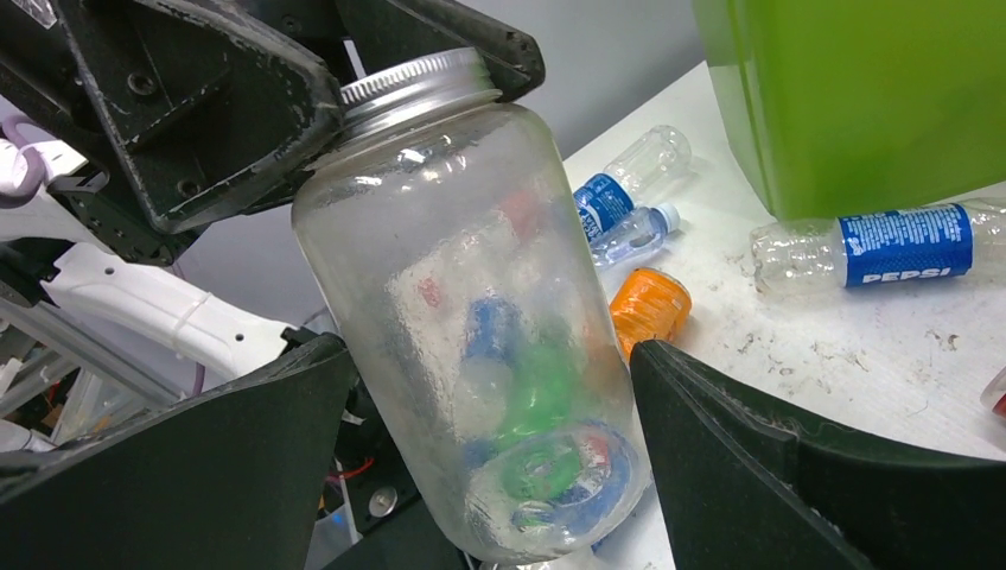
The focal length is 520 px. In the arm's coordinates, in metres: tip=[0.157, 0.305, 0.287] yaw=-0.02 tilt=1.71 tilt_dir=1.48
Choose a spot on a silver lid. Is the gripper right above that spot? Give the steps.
Silver lid: at (441, 80)
Where the gripper would land: (488, 347)
Gap right in the image ≈ 0.024 m, ignoring height (the point only appears left of the landing spot because of the viewpoint)
Gap up in the image ≈ 0.010 m
Image right, in the arm's axes = (cos(yaw), sin(yaw)) = (cos(-0.02), sin(-0.02)) = (1.000, -0.020)
Image up, in the arm's axes = (-sin(yaw), cos(yaw)) = (0.020, 1.000)
Move = gap right × image right + gap up × image up = 0.024 × (1.000, -0.020) + 0.010 × (0.020, 1.000) = (0.024, 0.010) m
New position = tip + move = (0.157, 0.305) + (0.024, 0.010) = (0.181, 0.315) m
Length of the move = √(0.024² + 0.010²) = 0.026 m
Lined up (within 0.02 m)? 0.026 ≥ 0.02, so no
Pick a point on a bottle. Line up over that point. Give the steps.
Bottle: at (930, 242)
Where the gripper would land: (488, 347)
Gap right in the image ≈ 0.237 m
Gap up in the image ≈ 0.198 m
Image right, in the arm's axes = (cos(yaw), sin(yaw)) = (cos(-0.02), sin(-0.02)) = (1.000, -0.020)
Image up, in the arm's axes = (-sin(yaw), cos(yaw)) = (0.020, 1.000)
Move = gap right × image right + gap up × image up = 0.237 × (1.000, -0.020) + 0.198 × (0.020, 1.000) = (0.241, 0.193) m
New position = tip + move = (0.157, 0.305) + (0.241, 0.193) = (0.398, 0.498) m
Length of the move = √(0.241² + 0.193²) = 0.309 m
Lined up before the move (within 0.02 m)? 0.309 ≥ 0.02, so no
